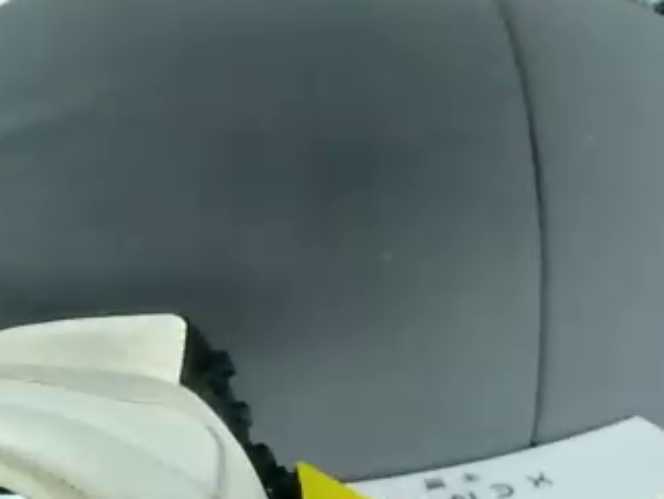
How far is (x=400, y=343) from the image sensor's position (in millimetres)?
251

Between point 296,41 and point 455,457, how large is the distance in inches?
11.18

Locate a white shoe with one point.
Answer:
[17, 477]

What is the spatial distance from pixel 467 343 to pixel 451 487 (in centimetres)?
9.1

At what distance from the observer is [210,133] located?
0.781 ft

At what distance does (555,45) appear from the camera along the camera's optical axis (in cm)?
26.5

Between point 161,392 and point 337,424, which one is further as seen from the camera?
point 337,424

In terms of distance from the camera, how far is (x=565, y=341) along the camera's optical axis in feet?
0.867

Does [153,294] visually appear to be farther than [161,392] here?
Yes

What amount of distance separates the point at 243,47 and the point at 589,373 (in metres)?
0.321

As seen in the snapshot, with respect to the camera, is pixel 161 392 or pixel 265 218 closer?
pixel 161 392

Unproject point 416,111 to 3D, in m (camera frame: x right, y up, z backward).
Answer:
(0.053, 0.085, -0.252)

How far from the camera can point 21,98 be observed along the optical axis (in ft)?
0.732

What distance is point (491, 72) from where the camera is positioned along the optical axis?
0.848ft

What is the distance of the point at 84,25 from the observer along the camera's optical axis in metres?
0.228

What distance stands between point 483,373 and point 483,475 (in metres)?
0.066

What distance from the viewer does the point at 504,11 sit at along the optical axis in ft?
0.857

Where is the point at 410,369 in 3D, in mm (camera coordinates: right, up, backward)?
(49, -71, -252)
